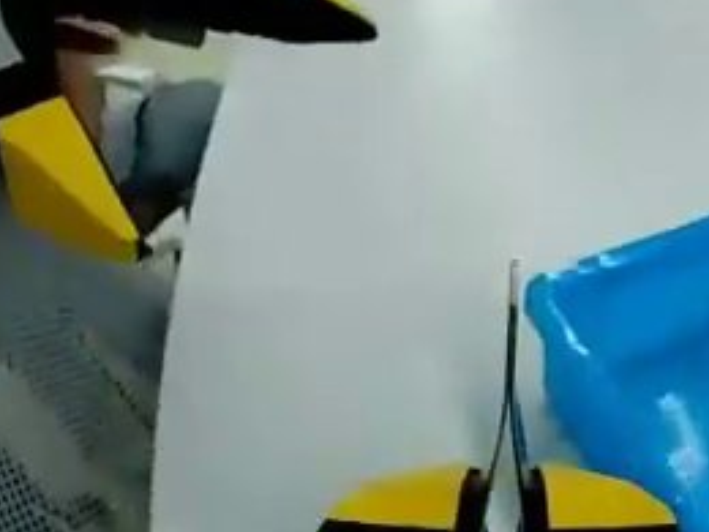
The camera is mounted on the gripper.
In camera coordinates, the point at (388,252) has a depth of 0.274 metres.
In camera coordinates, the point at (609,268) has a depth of 0.168 metres.
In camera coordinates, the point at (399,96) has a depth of 0.402 metres.
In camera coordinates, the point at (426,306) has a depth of 0.244 metres.
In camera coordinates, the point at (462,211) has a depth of 0.289 metres.
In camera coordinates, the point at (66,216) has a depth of 0.121 metres.
